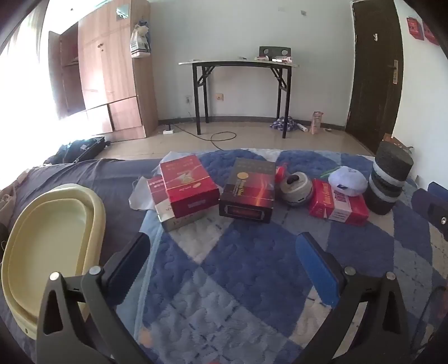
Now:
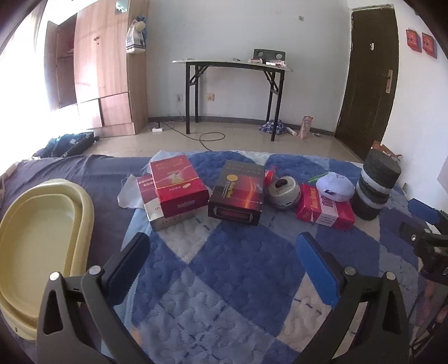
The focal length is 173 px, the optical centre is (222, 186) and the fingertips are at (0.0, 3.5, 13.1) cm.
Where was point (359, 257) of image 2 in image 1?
[373, 253]
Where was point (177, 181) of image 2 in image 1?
[188, 181]
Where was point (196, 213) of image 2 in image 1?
[208, 213]
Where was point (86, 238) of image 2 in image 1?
[97, 241]
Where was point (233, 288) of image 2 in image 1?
[245, 288]
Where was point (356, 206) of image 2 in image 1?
[369, 200]
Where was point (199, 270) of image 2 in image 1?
[211, 270]
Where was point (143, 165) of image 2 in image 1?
[154, 167]
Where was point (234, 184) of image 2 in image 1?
[245, 182]
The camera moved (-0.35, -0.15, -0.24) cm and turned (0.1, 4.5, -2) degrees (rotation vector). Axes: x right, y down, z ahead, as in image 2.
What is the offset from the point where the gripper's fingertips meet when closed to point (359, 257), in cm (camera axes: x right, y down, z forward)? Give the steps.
Same point in image 1: (373, 253)
Lens distortion: too large to triangulate
Depth ≈ 16.6 cm
Right of the camera ≈ 18.8 cm
Down from the camera ≈ 9.7 cm
Offset = (right, down, depth) − fingertips = (18.8, 9.7, 16.6) − (0.0, 3.5, 13.1) = (18.8, 6.2, 3.5) cm
Would closing now pinch that exact spot? no
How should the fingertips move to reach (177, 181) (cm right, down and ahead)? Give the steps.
Same point in image 1: (188, 181)
Lens distortion: small
With the camera's turn undone = (188, 181) rotated by (-0.1, -4.5, 2) degrees = (174, 180)
Shift in x = 174 − 177 = -3 px, too small to triangulate
Depth ≈ 20.0 cm
Right of the camera = (x − centre x) × depth / focal length = (177 − 222) × 20.0 / 173 = -5.2 cm
Down from the camera = (y − centre y) × depth / focal length = (181 − 186) × 20.0 / 173 = -0.6 cm
Offset = (right, down, depth) − fingertips = (-5.2, -0.6, 20.0) − (0.0, 3.5, 13.1) = (-5.2, -4.1, 6.9) cm
Would closing now pinch that exact spot? no
